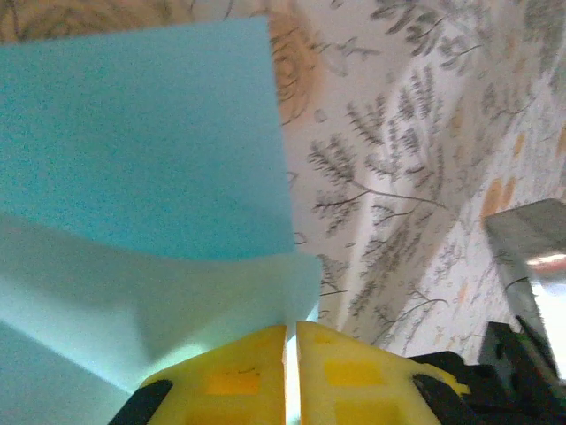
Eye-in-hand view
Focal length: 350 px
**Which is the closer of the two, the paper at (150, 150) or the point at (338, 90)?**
The paper at (150, 150) is closer.

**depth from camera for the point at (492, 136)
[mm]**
Approximately 211 millimeters.

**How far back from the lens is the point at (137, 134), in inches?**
The depth is 2.5 inches.

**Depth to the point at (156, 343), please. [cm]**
Somewhere near 7.8 centimeters.

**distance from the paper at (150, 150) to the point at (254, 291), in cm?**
Best guess: 4.7 centimeters.

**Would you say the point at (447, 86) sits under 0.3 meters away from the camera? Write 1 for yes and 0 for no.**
1

